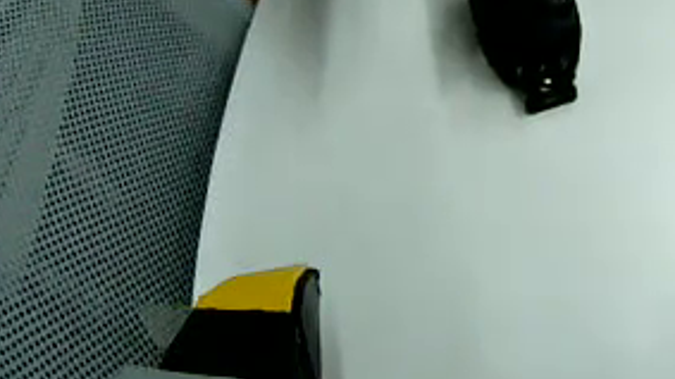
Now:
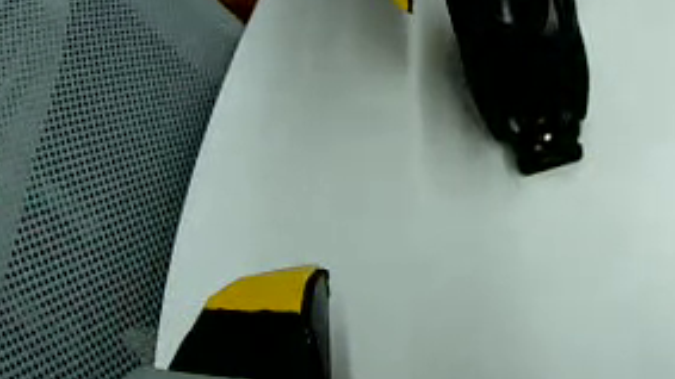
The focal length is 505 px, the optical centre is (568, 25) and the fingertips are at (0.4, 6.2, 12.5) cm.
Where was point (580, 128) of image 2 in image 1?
[574, 75]
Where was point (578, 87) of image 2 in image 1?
[572, 40]
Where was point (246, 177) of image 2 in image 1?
[268, 148]
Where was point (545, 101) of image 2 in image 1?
[545, 51]
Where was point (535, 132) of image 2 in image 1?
[538, 77]
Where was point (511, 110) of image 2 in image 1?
[517, 60]
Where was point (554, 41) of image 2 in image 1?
[553, 3]
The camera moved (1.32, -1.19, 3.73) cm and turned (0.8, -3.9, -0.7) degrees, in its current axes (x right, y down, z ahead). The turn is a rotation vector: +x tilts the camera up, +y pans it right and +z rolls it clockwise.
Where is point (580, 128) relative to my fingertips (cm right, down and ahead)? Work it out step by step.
Same point in image 1: (574, 75)
Lens distortion: small
With the camera's turn undone = (574, 75) rotated by (-0.8, 3.9, 0.7) degrees = (608, 83)
Disparity in y = 83 - 128 = -45 px
Pixels from centre = 83 - 25 = 58 px
Depth = (focal length · move down - pixels from centre · move ahead) / disparity = (505 · (-1.19) - 58 · 3.73) / (-45) = (-600.95 - 216.34) / (-45) = -817.29 / (-45) = 18.2 cm
Right of the camera = (x - centre x) · depth / focal length = (580 - 568) · 18.2 / 505 = 0.4 cm
Down from the camera = (y - centre y) · depth / focal length = (128 - 25) · 18.2 / 505 = 3.7 cm
From the fingertips = (right, down, depth) - fingertips = (0.4, 3.7, 18.2) - (0.4, 6.2, 12.5) = (0.0, -2.5, 5.7) cm
Would the fingertips close on that exact spot? no
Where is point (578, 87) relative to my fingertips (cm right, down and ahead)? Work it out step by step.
Same point in image 1: (572, 40)
Lens distortion: small
With the camera's turn undone = (572, 40) rotated by (-0.8, 3.9, 0.7) degrees = (606, 47)
Disparity in y = 47 - 87 = -40 px
Pixels from centre = 47 - 25 = 22 px
Depth = (focal length · move down - pixels from centre · move ahead) / disparity = (505 · (-1.19) - 22 · 3.73) / (-40) = (-600.95 - 82.06) / (-40) = -683.01 / (-40) = 17.1 cm
Right of the camera = (x - centre x) · depth / focal length = (578 - 568) · 17.1 / 505 = 0.3 cm
Down from the camera = (y - centre y) · depth / focal length = (87 - 25) · 17.1 / 505 = 2.1 cm
From the fingertips = (right, down, depth) - fingertips = (0.3, 2.1, 17.1) - (0.4, 6.2, 12.5) = (-0.1, -4.1, 4.6) cm
Would the fingertips close on that exact spot? no
